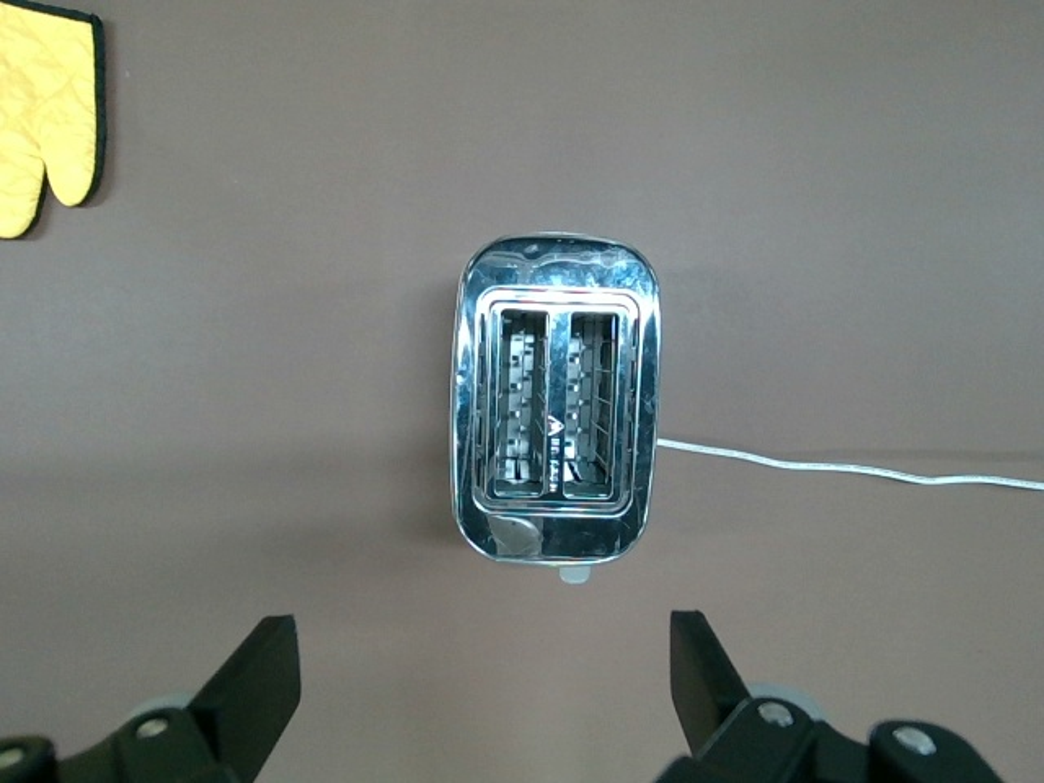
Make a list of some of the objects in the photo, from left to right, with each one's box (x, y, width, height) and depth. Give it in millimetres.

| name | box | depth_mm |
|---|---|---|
| yellow oven mitt | [0, 0, 106, 238] | 607 |
| silver toaster | [450, 233, 211, 348] | 478 |

